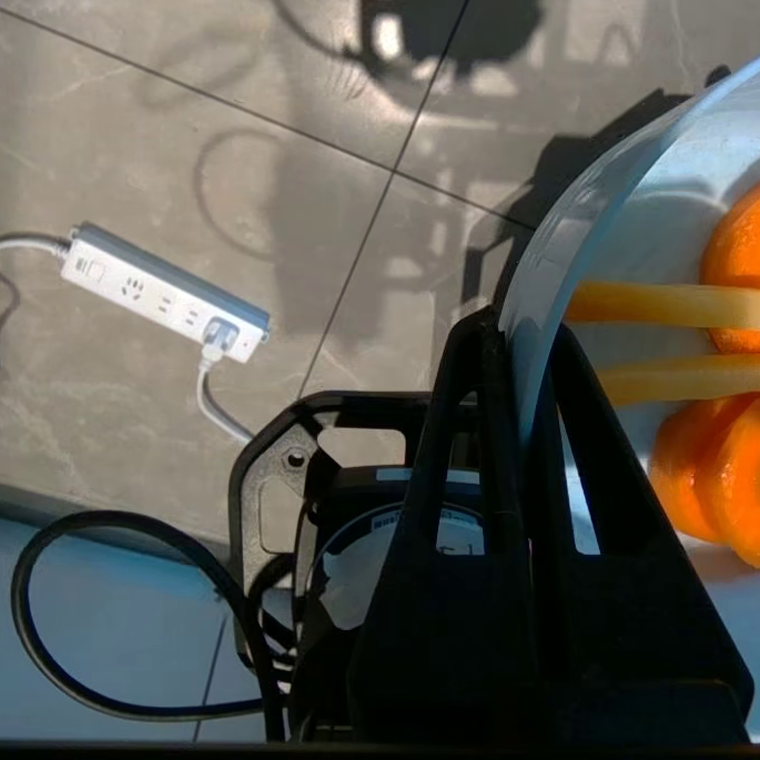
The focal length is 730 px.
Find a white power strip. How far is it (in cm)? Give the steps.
Location: (109, 267)
Opposite edges: (70, 247), (260, 342)
Size in the image = sqrt((260 - 70)^2 + (342 - 247)^2) = 212 px
Physical size ≈ 20.9 cm
Distance = focal length * physical size / size in the image = 730 * 20.9 / 212 = 72.0 cm
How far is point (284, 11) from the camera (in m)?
0.623
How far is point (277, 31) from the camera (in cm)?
63.3
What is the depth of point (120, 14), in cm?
62.3
